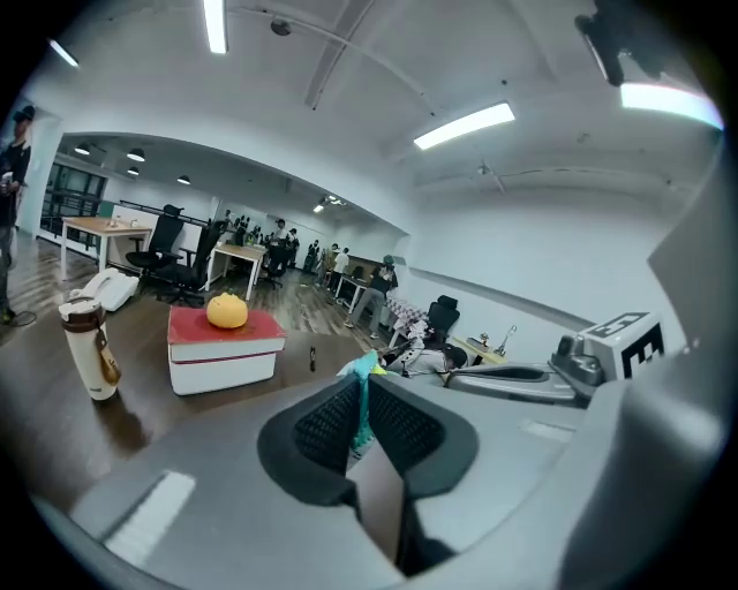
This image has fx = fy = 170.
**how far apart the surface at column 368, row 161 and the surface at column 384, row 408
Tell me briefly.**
Around 3.54 metres, point to point.

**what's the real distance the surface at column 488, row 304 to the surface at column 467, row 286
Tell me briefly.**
Best guess: 0.43 metres.

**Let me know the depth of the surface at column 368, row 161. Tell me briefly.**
Roughly 2.69 metres.

